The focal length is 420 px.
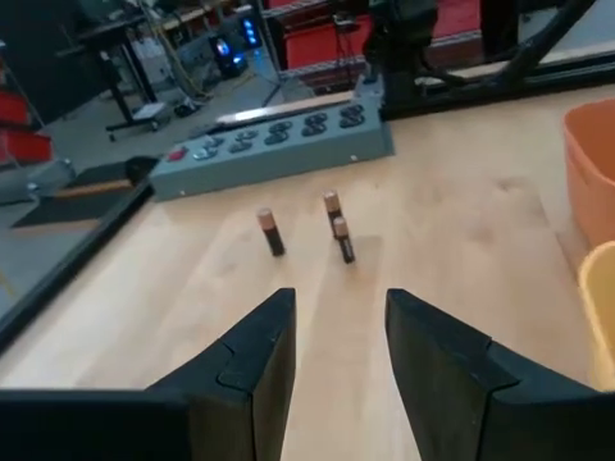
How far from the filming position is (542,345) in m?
0.260

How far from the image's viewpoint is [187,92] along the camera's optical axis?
501.6 centimetres

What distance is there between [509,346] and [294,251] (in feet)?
0.708

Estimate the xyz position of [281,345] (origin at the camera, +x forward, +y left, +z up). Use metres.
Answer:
(0.075, 0.005, -0.021)

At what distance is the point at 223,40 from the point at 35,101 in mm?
2473

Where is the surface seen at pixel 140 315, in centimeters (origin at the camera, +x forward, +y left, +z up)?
(39.7, 16.0, -8.2)

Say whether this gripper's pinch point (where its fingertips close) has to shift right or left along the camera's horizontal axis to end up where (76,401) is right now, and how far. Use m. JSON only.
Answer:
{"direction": "left", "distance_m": 0.030}

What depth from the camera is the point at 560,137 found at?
461mm

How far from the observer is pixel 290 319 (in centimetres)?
8.5

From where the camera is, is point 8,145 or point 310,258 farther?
point 8,145

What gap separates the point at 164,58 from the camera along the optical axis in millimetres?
5011

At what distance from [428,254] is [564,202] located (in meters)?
0.133

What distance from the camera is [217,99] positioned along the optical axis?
16.101 ft

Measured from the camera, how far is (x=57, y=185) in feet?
12.415

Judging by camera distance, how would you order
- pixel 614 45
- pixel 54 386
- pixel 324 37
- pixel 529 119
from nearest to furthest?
pixel 54 386
pixel 529 119
pixel 614 45
pixel 324 37

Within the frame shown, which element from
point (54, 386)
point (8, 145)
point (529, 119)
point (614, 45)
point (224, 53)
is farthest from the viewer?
point (224, 53)

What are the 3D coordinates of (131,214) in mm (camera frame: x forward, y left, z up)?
(593, 251, 23)

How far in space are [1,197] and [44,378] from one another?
4246 mm

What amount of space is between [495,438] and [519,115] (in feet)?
1.862

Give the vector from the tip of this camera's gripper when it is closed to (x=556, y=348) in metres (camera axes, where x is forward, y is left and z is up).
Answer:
(0.146, -0.145, -0.054)

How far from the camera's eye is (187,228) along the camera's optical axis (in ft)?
1.704

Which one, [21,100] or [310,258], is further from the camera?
[21,100]

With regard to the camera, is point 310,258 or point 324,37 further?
point 324,37

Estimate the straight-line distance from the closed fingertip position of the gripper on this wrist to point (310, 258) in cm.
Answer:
29.1

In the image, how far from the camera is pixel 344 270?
1.218ft

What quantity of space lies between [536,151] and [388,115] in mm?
232

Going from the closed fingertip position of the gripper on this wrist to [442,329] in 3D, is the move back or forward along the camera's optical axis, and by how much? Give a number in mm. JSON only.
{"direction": "back", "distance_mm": 30}
